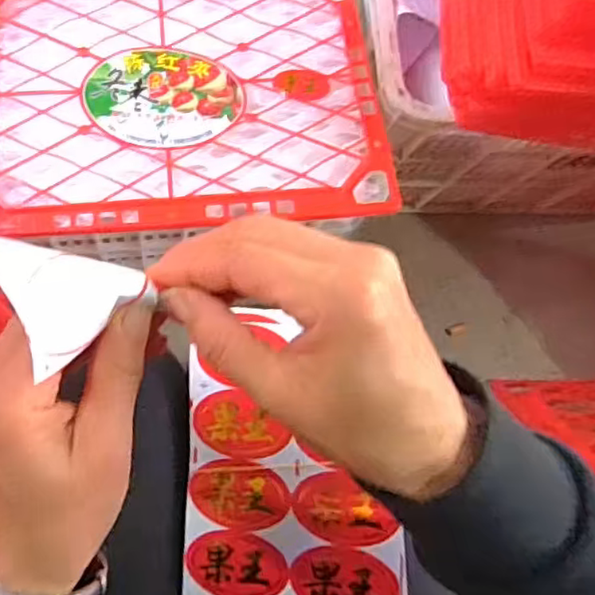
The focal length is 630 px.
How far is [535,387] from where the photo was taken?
95.5 cm

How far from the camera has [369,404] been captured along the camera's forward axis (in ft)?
0.75

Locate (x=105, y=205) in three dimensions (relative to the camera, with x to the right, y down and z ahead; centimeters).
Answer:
(-18.3, -8.8, 57.2)

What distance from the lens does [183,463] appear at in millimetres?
394

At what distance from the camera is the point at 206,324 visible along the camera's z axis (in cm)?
23.7

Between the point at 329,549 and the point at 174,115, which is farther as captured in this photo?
the point at 174,115

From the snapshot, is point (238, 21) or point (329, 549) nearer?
point (329, 549)

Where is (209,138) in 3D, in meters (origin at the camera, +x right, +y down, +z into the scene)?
(-0.086, -0.154, 0.590)

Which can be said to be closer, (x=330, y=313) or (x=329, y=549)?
(x=330, y=313)

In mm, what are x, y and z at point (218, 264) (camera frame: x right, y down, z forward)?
(-30, -13, 233)

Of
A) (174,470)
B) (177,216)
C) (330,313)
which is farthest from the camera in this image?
(177,216)

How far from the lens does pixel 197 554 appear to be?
1.295 ft

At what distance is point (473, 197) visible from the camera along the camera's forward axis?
914 millimetres

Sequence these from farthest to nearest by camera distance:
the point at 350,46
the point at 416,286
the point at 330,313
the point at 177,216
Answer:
the point at 416,286 > the point at 350,46 > the point at 177,216 > the point at 330,313

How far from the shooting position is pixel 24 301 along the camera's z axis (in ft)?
0.65

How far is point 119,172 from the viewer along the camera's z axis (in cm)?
57.6

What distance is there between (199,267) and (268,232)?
0.095 ft

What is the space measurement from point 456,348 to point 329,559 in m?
0.60

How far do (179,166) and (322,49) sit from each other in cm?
19.5

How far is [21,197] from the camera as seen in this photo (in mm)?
556

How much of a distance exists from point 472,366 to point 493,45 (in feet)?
1.72

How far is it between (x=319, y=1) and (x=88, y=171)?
310 millimetres

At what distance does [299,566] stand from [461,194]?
646mm
